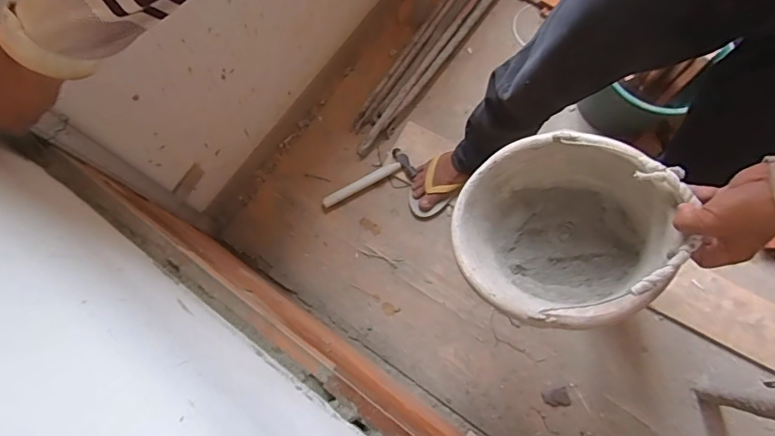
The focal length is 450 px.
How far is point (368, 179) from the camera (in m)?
1.15
